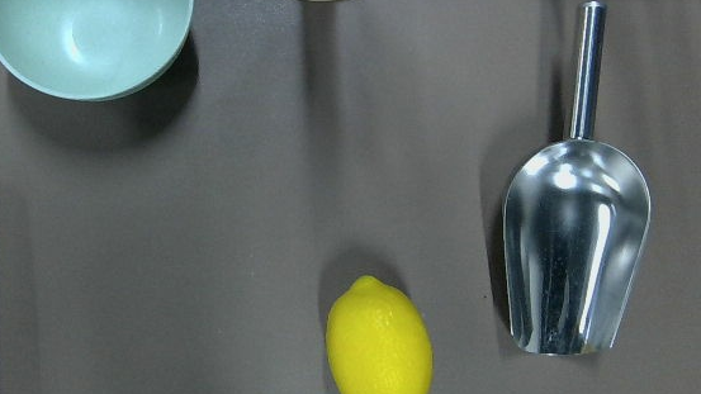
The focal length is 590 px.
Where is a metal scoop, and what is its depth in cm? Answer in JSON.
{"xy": [578, 200], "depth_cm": 39.2}
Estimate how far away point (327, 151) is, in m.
0.423
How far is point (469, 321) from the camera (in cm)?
40.7
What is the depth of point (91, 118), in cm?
41.9
